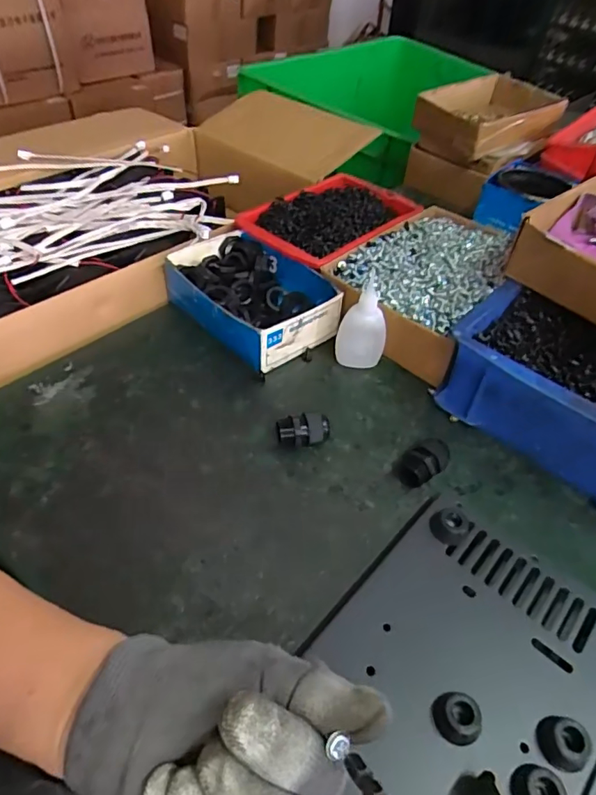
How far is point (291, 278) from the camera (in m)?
0.495
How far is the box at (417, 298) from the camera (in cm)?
54.3
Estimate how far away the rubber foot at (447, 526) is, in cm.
35.9
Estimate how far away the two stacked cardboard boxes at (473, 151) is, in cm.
75.9
